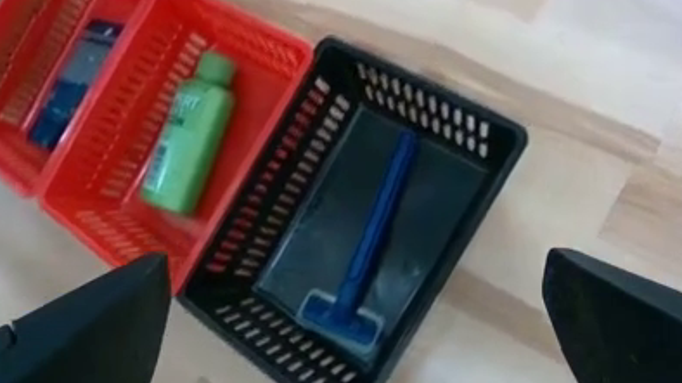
### Does the green bottle stay within the width that fits between gripper fingers opened to 5 cm?
yep

### left or right: which way does the black basket near (288, 234) go to reach the green bottle?
left

### Toward the green bottle in the image: is the black basket near (288, 234) moved up or down?
up

